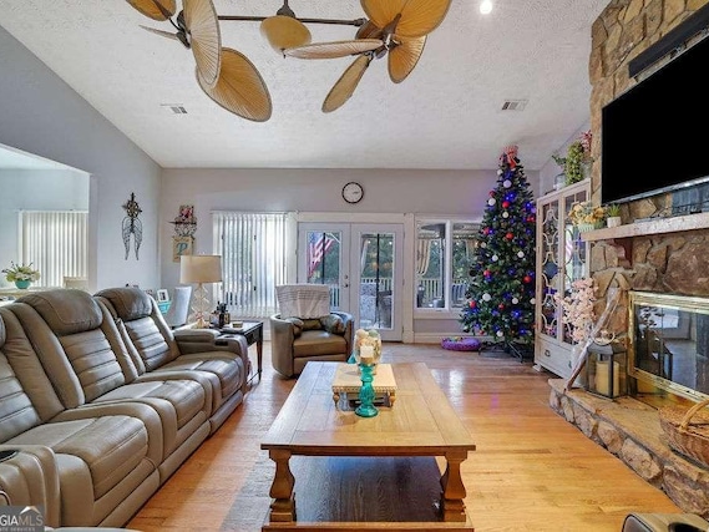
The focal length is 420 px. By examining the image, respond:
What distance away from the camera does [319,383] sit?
2903 millimetres

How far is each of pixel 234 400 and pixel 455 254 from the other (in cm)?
433

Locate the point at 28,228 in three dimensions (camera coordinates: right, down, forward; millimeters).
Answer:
(-5968, -685, 7789)

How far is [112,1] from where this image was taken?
11.4ft

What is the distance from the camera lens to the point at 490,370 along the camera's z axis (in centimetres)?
502

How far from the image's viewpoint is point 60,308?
2.63m

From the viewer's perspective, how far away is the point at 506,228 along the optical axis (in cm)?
559

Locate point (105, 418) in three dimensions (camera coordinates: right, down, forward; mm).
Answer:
(-1276, 779, 2173)

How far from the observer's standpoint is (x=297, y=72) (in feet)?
14.3

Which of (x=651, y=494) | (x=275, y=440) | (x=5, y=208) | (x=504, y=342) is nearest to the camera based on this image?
(x=275, y=440)

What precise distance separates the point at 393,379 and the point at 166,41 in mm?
3707

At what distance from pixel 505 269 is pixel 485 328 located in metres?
0.84

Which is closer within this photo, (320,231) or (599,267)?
(599,267)

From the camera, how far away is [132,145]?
235 inches

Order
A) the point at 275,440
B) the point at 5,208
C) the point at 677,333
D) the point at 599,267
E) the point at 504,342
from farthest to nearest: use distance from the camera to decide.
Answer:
the point at 5,208 > the point at 504,342 > the point at 599,267 > the point at 677,333 > the point at 275,440

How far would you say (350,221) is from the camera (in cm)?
666

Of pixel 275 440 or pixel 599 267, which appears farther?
pixel 599 267

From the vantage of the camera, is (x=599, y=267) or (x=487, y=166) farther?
(x=487, y=166)

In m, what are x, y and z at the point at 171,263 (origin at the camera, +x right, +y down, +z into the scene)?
(-2.96, -0.04, 6.84)

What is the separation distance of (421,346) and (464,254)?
164cm

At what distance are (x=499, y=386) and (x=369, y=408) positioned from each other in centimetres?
257

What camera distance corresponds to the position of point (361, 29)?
2.05 meters

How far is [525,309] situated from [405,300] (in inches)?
73.5
